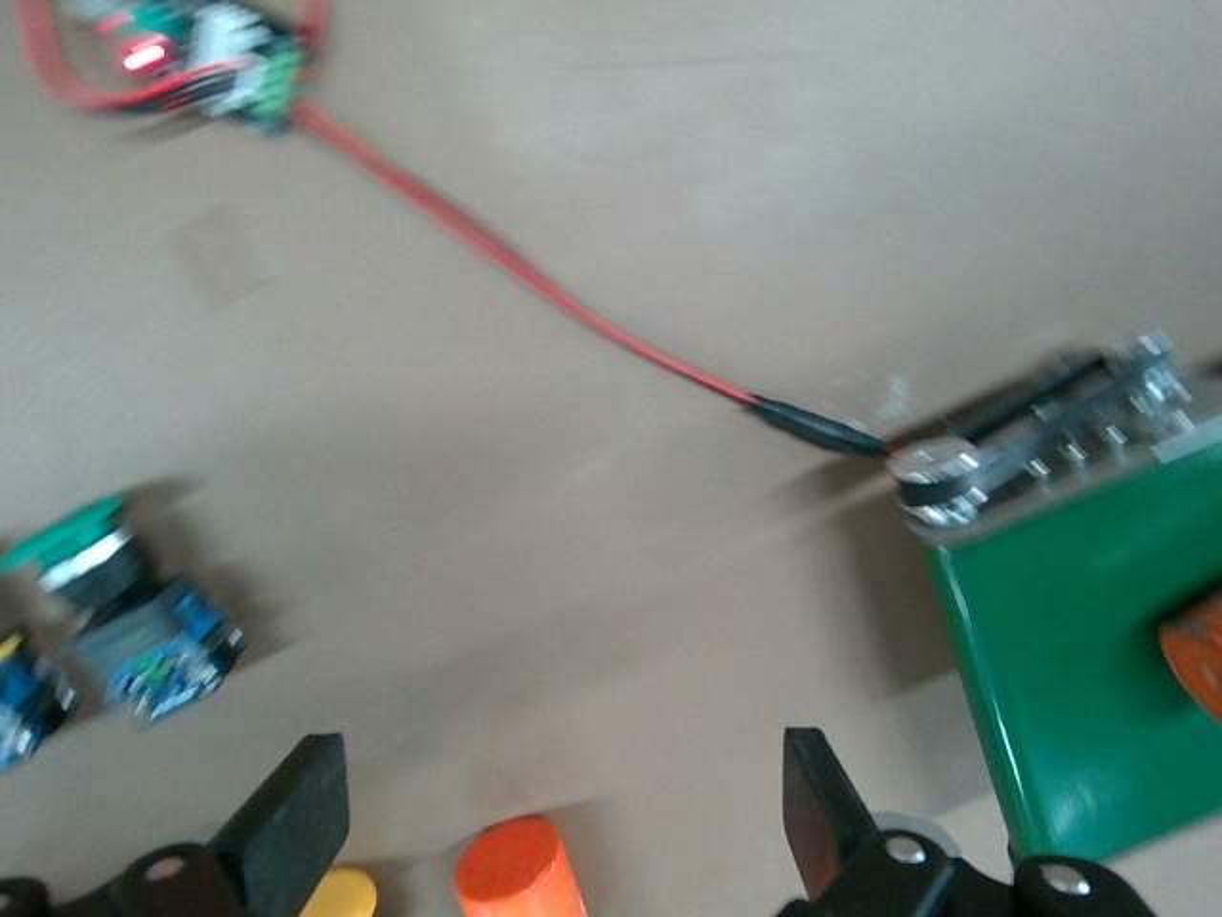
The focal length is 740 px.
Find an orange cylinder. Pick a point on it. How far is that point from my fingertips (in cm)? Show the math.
Where the fingertips would meet: at (570, 746), depth ≈ 16.4 cm
Orange cylinder: at (516, 874), depth ≈ 29.4 cm
Forward = object depth − fingertip depth = 29.4 − 16.4 = 13.0 cm
Right of the fingertips ≈ -3.0 cm
Down from the fingertips ≈ 10.1 cm
Distance = √(forward² + right² + down²) = √(13.0² + (-3.0)² + 10.1²) = 16.7 cm
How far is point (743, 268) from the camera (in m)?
0.282
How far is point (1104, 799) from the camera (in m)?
0.273
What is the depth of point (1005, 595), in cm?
25.0
